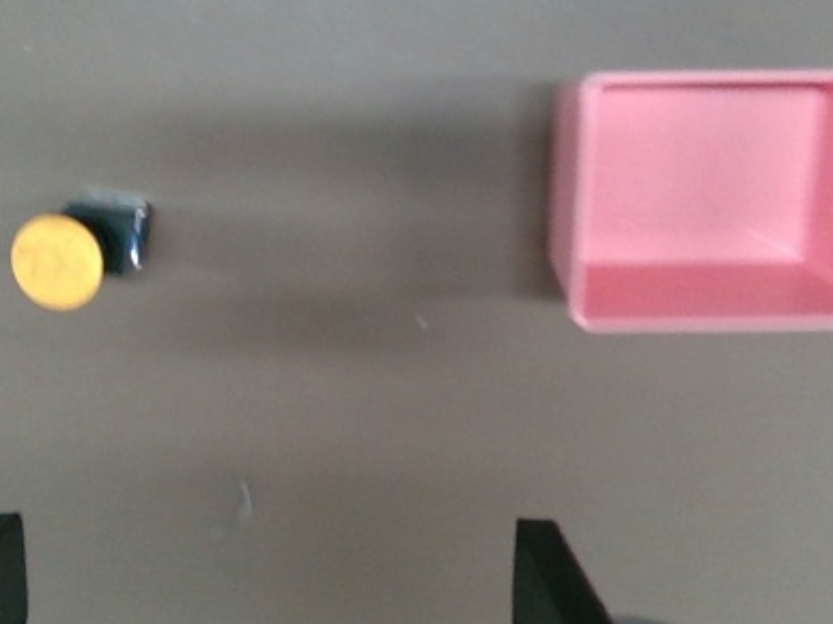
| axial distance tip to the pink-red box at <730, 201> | 258 mm. |
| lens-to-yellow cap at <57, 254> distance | 343 mm. |
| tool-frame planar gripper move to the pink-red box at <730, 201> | 213 mm to the right, 48 mm up. |
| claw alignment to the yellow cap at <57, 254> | 101 mm to the left, 32 mm up. |
